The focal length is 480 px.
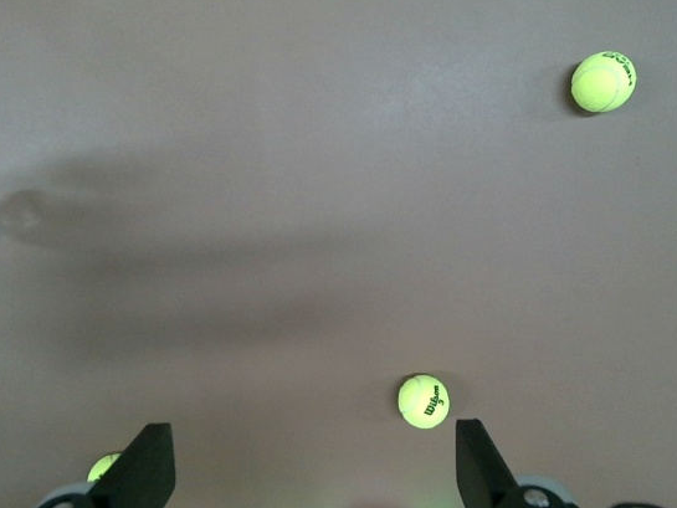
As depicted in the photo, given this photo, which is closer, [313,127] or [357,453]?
[313,127]

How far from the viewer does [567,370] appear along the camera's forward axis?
0.66 m

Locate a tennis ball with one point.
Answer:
(424, 403)

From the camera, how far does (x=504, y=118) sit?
0.59 m

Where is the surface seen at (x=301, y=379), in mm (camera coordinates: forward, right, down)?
(684, -53, 178)

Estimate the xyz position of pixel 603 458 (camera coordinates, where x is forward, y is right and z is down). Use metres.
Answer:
(0.685, 0.384, 0.298)

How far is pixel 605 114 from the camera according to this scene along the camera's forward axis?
58.7cm

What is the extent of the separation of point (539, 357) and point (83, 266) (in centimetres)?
64.2

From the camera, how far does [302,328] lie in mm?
668

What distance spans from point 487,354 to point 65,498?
61.5cm

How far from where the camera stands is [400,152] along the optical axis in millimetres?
609

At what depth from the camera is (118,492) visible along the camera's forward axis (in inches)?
4.62

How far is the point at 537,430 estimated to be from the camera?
26.82 inches

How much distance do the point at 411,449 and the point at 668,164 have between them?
516mm

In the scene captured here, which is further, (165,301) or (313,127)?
(165,301)

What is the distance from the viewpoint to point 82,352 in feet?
2.28

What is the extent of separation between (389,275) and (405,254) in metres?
0.04

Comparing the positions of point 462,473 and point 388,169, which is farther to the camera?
point 388,169
